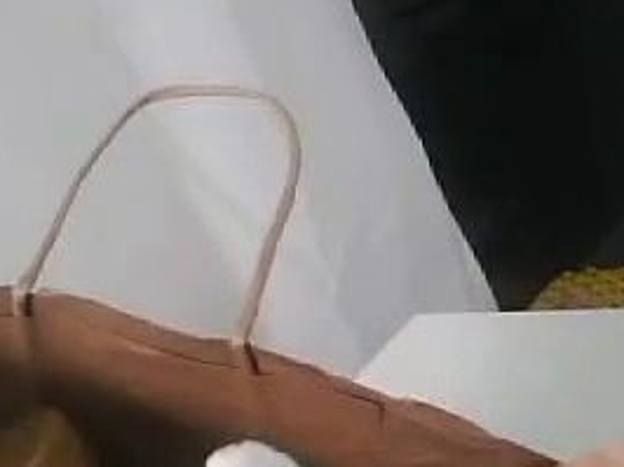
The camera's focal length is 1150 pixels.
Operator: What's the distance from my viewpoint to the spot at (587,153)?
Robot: Approx. 223.3 centimetres
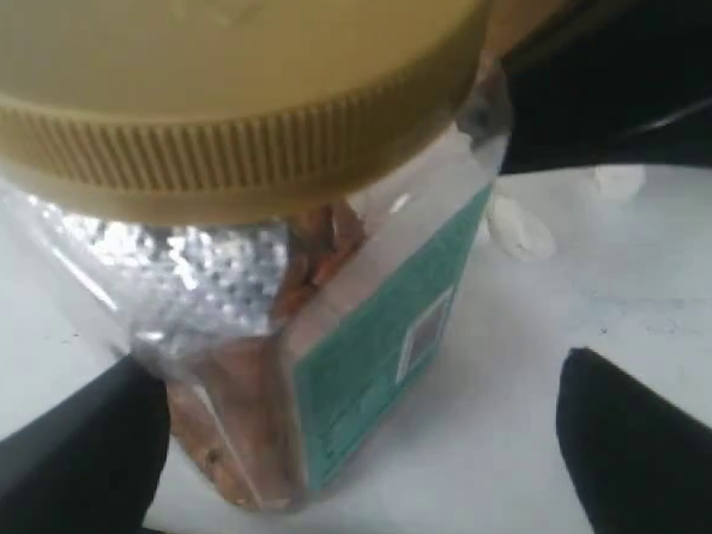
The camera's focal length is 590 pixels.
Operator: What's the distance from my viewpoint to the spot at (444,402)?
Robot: Approx. 21.3 centimetres
